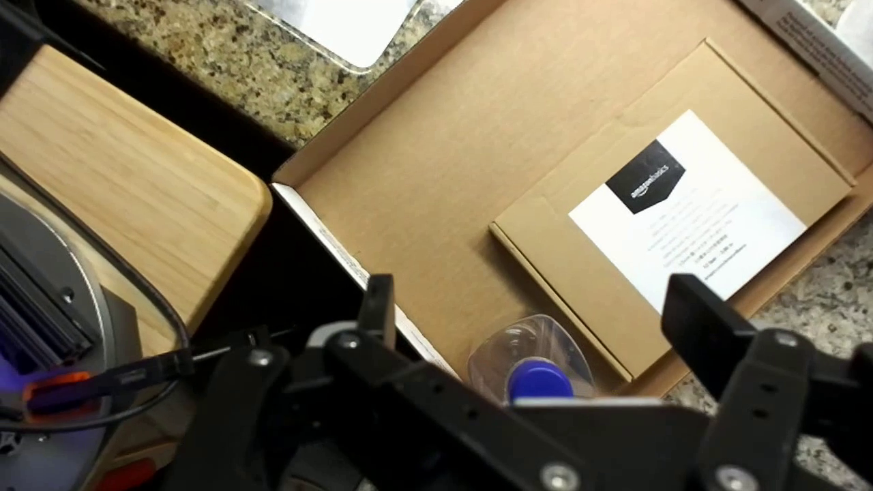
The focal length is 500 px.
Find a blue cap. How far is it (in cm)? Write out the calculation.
Pixel: (541, 380)
Edge pixels: (507, 381), (566, 376)
Apparent size = √((566 − 507)² + (381 − 376)²) = 59 px
Actual size ≈ 2.8 cm
Distance = focal length × actual size / apparent size = 500 × 2.8 / 59 = 23.7 cm
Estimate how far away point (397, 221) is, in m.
0.432
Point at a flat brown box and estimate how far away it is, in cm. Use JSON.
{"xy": [579, 287], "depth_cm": 38.8}
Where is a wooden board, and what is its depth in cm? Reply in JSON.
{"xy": [157, 170], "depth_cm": 34.1}
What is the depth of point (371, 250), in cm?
43.1
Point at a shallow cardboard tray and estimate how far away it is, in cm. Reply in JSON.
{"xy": [408, 177], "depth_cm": 43.4}
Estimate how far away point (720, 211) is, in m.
0.387
